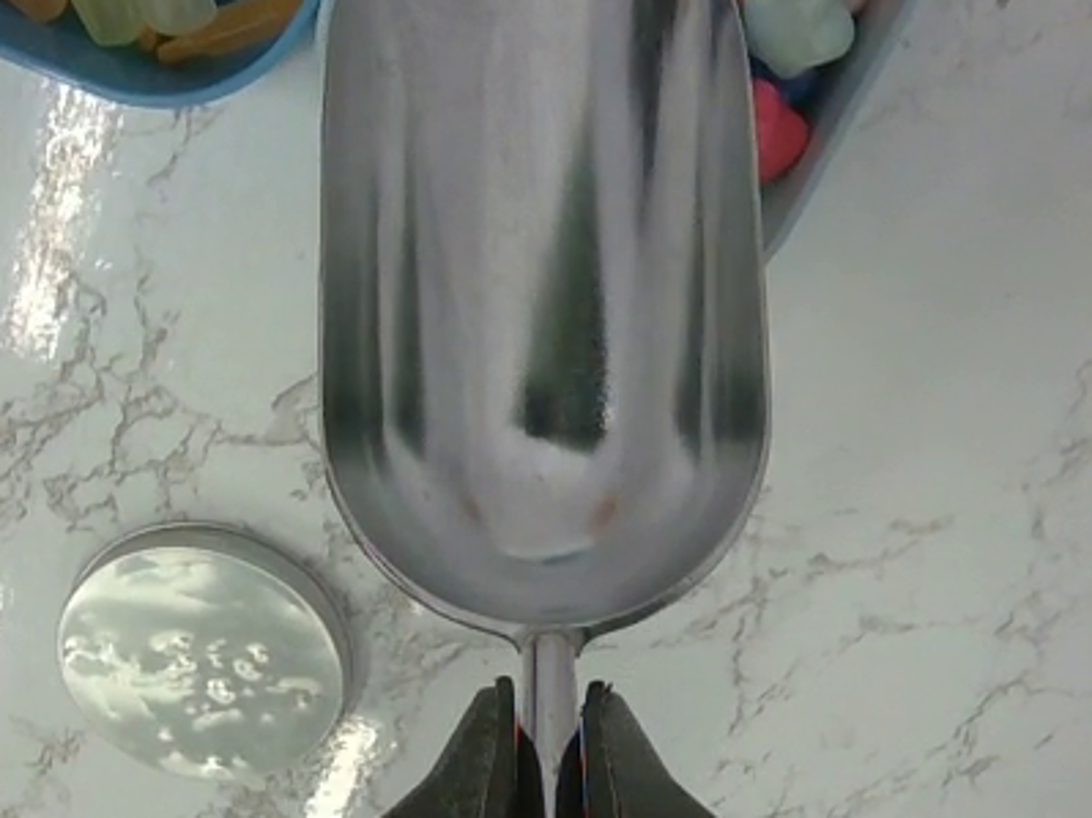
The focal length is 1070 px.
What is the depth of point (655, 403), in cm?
12.2
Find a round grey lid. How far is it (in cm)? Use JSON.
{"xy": [203, 647], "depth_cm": 30.9}
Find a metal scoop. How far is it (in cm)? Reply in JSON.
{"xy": [546, 332], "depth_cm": 11.8}
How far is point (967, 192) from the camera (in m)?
0.257
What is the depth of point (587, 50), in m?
0.115
